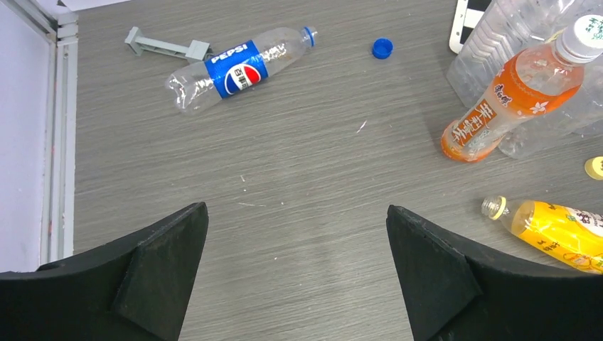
To make the pepsi bottle at (207, 81) bump the blue cap at (384, 45) by a sideways shove, should the shove go rightward or leftward, as the camera sees it? Rightward
If I want a cropped picture showing the yellow bottle at (562, 230) without the pepsi bottle at (207, 81), should I cut from the right or left side? Left
To swap the places of the yellow bottle at (562, 230) and the blue cap at (384, 45), which way in the image must the blue cap at (384, 45) move, left or right? Right
In a y-up frame laid over the photo, is the y component of the offset vector from the yellow bottle at (562, 230) toward the pepsi bottle at (207, 81) negative or positive? Positive
